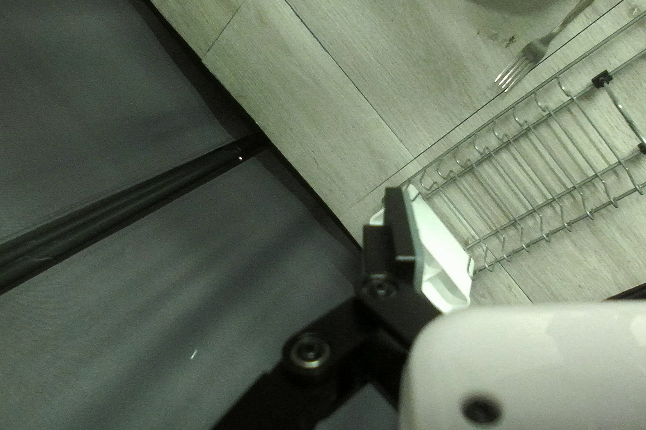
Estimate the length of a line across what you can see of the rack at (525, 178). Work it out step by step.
Physical span ~ 16.5 cm
Edges: (546, 79), (628, 195)
Span in pixels = sqrt((628 - 546)**2 + (195 - 79)**2) = 142 px
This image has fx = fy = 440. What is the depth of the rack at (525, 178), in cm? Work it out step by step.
Depth = focal length * physical span / span in pixels = 440 * 16.5 / 142 = 51.1 cm
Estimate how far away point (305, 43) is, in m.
0.58
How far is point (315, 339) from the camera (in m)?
0.10
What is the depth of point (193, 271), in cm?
52.9
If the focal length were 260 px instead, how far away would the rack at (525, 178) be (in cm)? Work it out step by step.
Depth = focal length * physical span / span in pixels = 260 * 16.5 / 142 = 30.2 cm
